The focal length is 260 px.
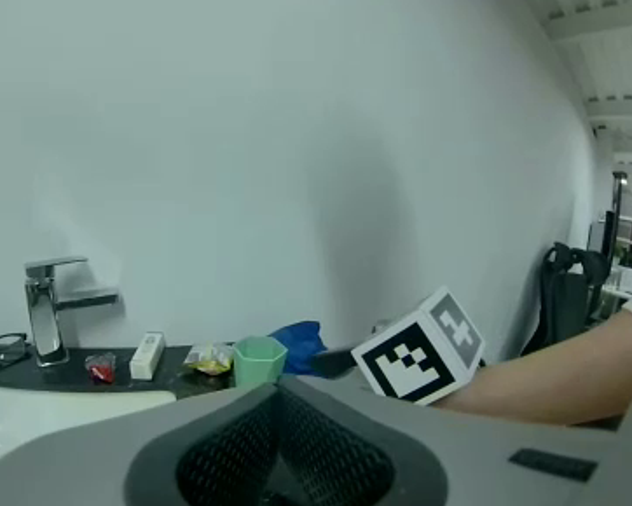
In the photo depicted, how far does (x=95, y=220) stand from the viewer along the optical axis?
35.1 cm

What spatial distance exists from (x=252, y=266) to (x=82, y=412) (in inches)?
15.26

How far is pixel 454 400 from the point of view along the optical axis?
0.18 metres

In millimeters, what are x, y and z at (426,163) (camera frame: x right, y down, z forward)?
(326, -259, 733)

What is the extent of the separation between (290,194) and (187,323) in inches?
13.15

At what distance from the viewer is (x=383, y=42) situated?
0.59m

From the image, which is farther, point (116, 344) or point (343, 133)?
point (343, 133)

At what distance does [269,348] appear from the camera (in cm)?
35.0

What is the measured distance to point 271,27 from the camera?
0.45m

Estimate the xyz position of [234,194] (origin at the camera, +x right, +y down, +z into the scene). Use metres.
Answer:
(-0.152, -0.112, 0.473)

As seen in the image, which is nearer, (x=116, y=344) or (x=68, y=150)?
(x=68, y=150)

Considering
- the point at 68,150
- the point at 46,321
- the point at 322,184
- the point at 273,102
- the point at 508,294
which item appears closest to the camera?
the point at 46,321

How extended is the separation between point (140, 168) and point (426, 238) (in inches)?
29.78

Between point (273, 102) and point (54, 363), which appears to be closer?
point (54, 363)

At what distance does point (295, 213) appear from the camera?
546mm

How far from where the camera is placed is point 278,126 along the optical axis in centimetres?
49.4

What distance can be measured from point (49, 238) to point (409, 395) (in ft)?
1.79

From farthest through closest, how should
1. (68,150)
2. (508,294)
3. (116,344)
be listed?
1. (508,294)
2. (116,344)
3. (68,150)

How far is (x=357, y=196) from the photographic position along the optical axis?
2.035 feet

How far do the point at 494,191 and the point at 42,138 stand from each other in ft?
4.49

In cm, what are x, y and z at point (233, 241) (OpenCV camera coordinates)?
(-15.9, -2.2, 48.7)

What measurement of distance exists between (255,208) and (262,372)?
0.31 meters

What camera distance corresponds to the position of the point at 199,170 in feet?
1.42
